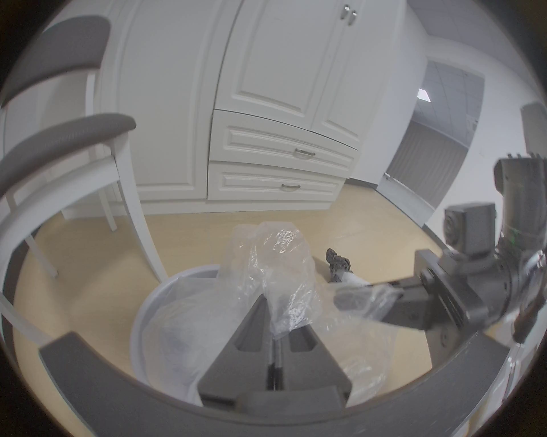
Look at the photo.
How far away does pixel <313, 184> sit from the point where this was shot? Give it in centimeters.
78.9 centimeters
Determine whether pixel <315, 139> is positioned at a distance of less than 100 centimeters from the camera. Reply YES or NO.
YES
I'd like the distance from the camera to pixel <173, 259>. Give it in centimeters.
43.5 centimeters
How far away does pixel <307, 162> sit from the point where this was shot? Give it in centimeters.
65.8 centimeters
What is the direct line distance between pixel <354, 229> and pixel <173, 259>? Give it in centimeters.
100.8 centimeters
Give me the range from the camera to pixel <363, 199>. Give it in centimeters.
149.0 centimeters
